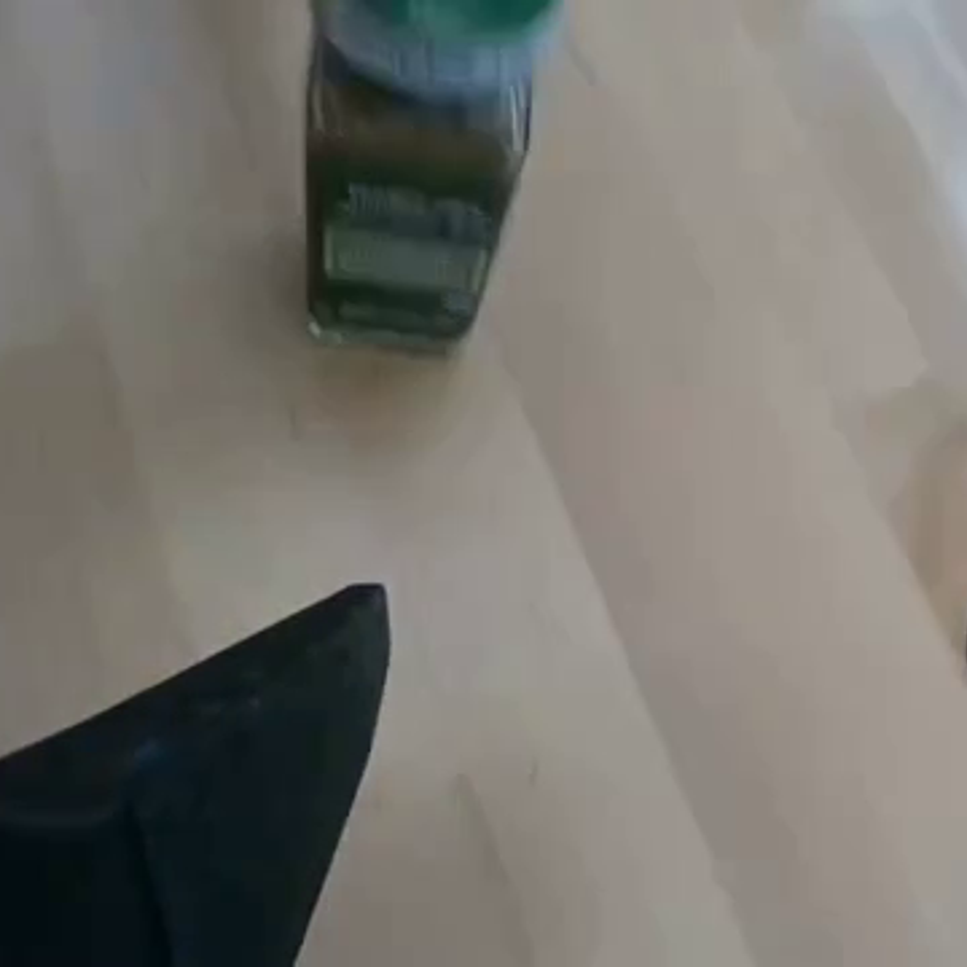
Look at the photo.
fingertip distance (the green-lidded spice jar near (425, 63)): 10.4 centimeters.
